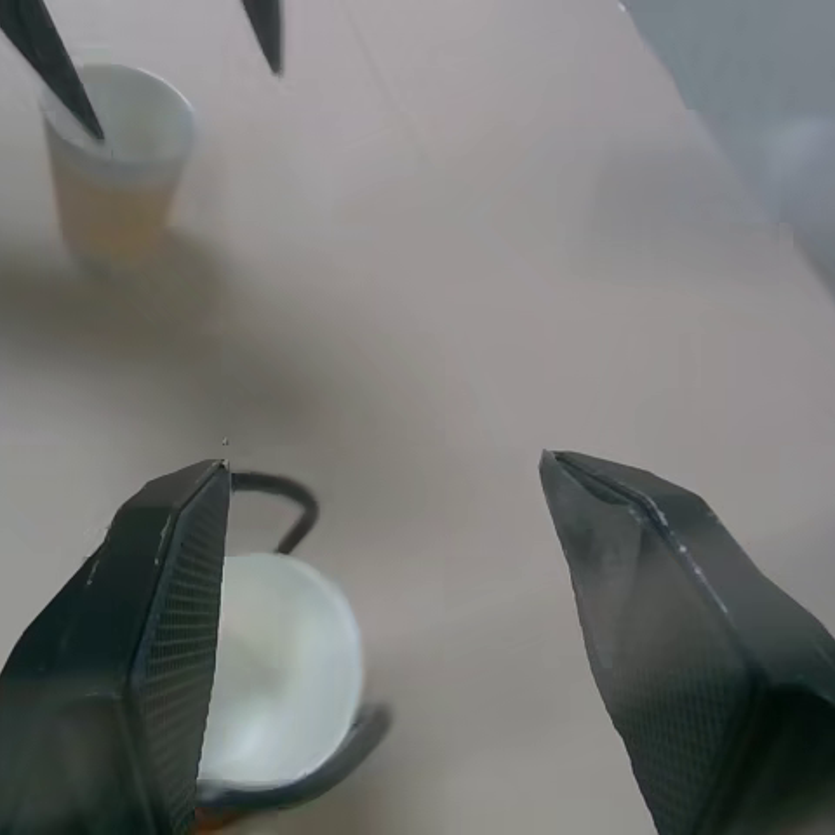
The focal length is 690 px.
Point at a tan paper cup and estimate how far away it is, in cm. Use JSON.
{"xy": [134, 105], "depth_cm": 34.2}
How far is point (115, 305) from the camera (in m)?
0.371
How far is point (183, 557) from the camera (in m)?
0.073
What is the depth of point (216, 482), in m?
0.090
